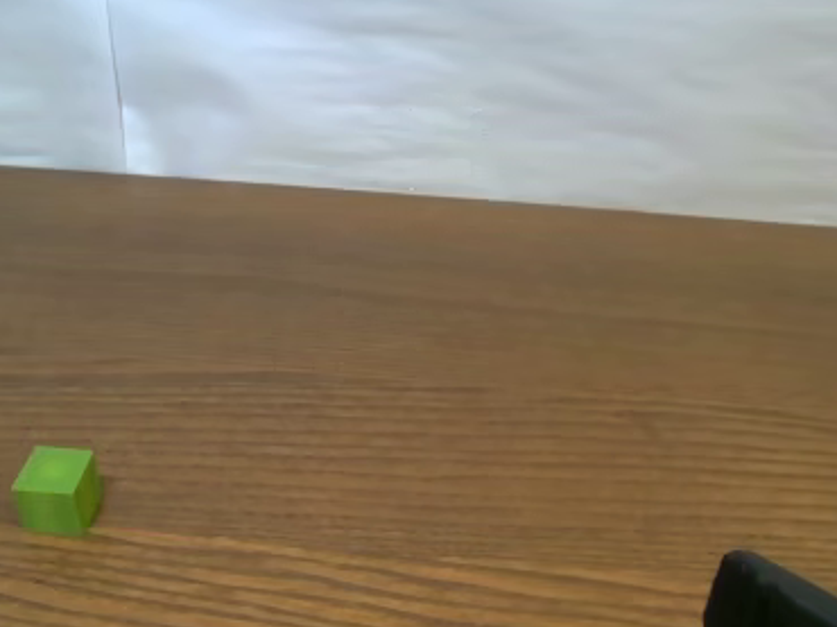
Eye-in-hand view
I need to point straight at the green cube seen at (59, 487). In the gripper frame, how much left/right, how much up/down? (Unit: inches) 4.8 in to the left, 4.7 in down
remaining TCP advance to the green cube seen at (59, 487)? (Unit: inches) 6.9 in
